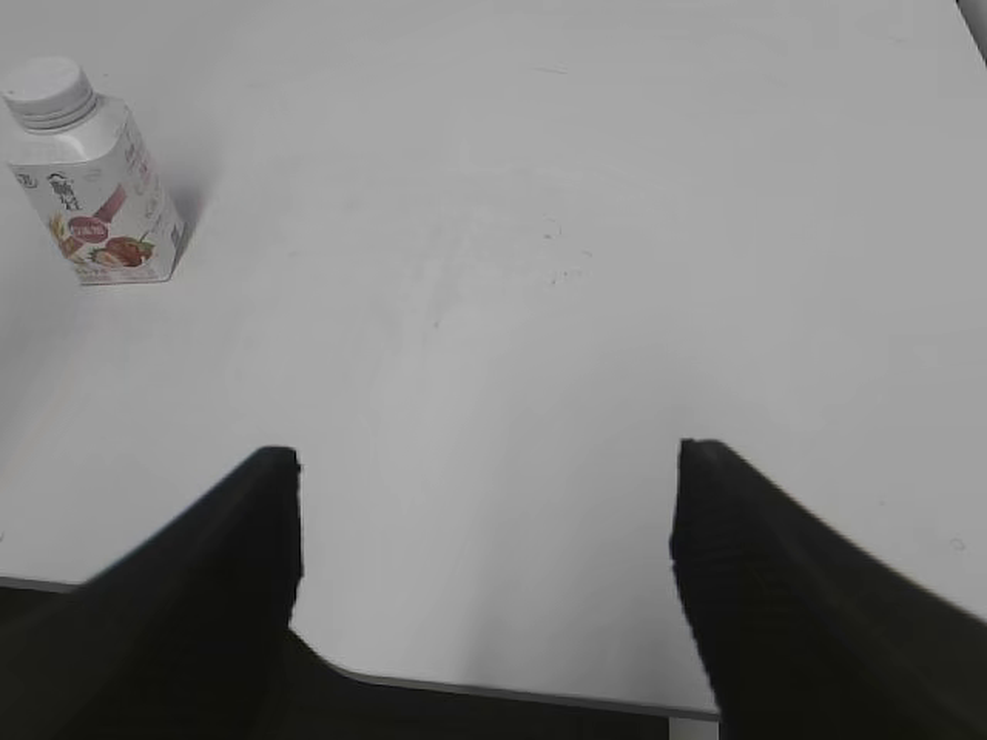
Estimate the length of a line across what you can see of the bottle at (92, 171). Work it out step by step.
Physical size ~ 6.2 cm
Opposite edges: (36, 209), (142, 140)
Size in the image = sqrt((142 - 36)**2 + (209 - 140)**2) = 126 px
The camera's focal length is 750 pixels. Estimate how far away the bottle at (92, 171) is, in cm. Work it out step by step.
Distance = focal length * physical size / size in the image = 750 * 6.2 / 126 = 36.9 cm
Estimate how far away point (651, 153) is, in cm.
49.5
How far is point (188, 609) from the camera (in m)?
0.081
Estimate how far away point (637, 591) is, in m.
0.323
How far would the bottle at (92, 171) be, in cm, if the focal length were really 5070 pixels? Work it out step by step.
Distance = focal length * physical size / size in the image = 5070 * 6.2 / 126 = 249.5 cm
